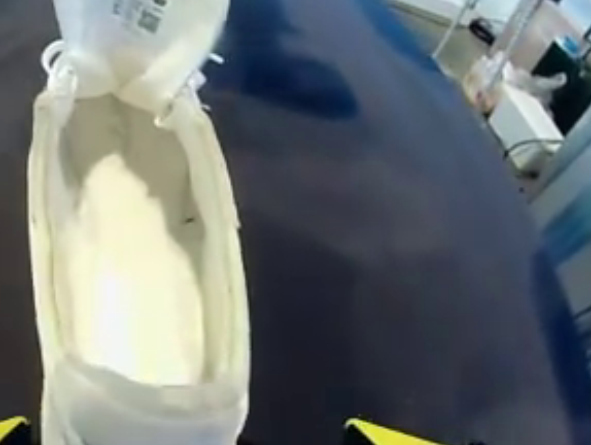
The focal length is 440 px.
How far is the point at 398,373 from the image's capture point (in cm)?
25.0

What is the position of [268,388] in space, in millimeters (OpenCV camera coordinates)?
(-12, 86, 216)

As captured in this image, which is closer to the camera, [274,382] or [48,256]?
[48,256]

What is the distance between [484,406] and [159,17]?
295 mm

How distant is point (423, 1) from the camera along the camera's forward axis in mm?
2834

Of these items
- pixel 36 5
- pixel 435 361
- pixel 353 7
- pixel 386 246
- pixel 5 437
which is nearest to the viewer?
pixel 5 437

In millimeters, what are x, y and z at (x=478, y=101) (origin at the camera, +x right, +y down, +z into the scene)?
(1068, -682, 2266)

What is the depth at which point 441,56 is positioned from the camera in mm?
2496

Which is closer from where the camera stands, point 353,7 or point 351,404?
point 351,404

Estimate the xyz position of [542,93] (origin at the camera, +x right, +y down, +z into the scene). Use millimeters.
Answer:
(1441, -734, 2117)

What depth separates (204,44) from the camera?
0.151 metres

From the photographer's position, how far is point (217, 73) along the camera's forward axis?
1.145 ft

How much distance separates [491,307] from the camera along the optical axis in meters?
0.311

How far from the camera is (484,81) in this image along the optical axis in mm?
2221

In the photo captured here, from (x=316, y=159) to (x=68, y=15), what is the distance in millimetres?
213

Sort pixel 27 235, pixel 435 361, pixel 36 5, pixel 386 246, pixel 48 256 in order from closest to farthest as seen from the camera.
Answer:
pixel 48 256 → pixel 27 235 → pixel 435 361 → pixel 386 246 → pixel 36 5

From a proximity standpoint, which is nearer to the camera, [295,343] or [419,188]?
[295,343]

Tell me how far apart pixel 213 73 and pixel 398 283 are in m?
0.222

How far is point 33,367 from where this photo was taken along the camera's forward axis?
176mm

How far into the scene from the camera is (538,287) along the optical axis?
1.147 feet

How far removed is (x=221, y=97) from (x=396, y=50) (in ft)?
0.900

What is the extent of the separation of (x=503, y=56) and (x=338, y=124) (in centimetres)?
240.1

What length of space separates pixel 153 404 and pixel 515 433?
10.87 inches
